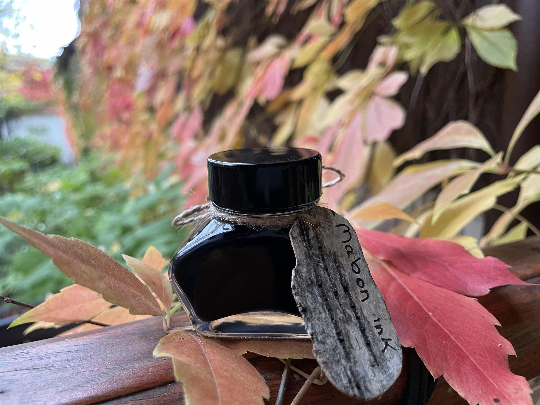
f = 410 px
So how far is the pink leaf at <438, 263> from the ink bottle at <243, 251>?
7.2 cm

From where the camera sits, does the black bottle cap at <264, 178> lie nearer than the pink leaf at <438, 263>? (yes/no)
Yes

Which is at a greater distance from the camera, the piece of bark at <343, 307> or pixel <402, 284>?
Pixel <402, 284>

